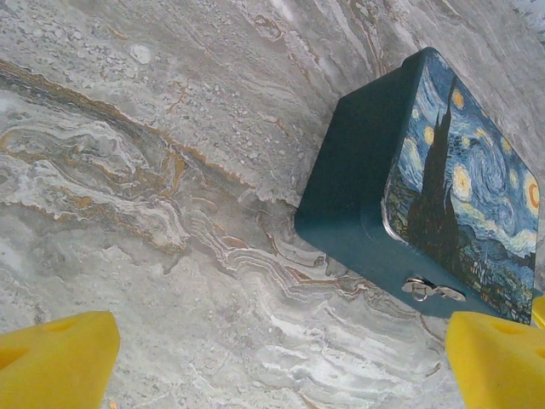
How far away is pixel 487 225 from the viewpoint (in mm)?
214

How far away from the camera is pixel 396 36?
12.49 inches

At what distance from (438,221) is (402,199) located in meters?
0.033

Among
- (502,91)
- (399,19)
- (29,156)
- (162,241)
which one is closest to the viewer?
(29,156)

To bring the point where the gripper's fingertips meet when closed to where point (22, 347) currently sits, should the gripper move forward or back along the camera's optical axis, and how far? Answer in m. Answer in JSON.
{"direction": "back", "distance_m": 0.022}

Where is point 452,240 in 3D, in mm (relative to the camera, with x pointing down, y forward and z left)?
(20, 189, -104)

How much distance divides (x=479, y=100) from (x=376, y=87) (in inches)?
10.30

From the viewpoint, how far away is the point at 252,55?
217 mm

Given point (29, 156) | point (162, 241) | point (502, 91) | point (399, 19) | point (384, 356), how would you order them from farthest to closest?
point (502, 91) > point (399, 19) > point (384, 356) > point (162, 241) > point (29, 156)

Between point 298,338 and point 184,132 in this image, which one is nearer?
point 184,132

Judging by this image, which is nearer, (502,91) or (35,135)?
(35,135)

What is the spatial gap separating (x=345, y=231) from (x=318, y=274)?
0.056 m

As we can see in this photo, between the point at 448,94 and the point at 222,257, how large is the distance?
0.560 ft

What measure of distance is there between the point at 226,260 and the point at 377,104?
13.3 centimetres

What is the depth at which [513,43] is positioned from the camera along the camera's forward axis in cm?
48.5

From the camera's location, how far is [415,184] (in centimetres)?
17.5

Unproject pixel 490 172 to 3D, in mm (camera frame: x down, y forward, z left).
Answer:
(-22, 225, -149)

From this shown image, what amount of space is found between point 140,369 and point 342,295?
0.140 meters

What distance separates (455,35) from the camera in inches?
15.21

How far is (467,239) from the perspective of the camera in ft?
0.649

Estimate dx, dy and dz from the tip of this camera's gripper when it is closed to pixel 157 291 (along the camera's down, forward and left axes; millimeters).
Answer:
(9, 74, 59)

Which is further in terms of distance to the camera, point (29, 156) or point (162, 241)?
point (162, 241)

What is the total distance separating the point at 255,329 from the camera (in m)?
0.196

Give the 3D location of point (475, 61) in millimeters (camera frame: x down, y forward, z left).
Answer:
(-176, 408, -253)

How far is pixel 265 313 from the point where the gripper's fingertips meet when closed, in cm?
11.2

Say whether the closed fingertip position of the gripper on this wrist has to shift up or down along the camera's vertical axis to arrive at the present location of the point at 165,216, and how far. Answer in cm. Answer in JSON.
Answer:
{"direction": "up", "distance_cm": 2.8}

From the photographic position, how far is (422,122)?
0.187 metres
